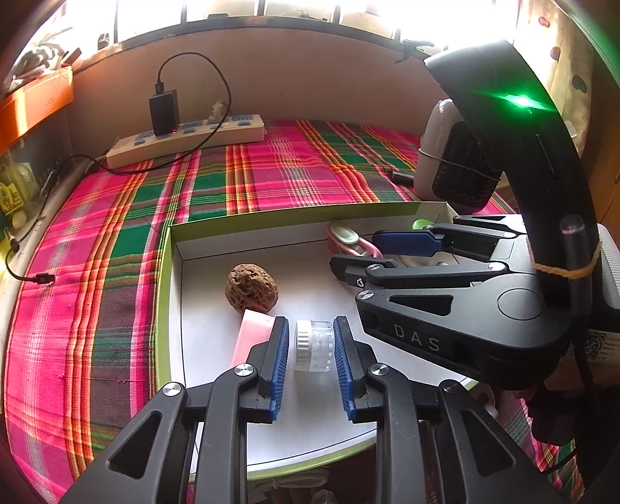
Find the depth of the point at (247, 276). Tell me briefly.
5.1 inches from the camera.
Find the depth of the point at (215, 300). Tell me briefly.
5.8 inches from the camera.
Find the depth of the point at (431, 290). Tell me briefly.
3.3 inches from the camera.
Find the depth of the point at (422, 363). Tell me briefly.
5.3 inches from the camera.
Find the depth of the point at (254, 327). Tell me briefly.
4.5 inches from the camera.
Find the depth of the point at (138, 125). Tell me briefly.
11.9 inches from the camera.
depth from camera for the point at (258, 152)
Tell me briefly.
Around 11.4 inches.
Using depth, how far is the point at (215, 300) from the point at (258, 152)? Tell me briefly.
8.8 inches or so.
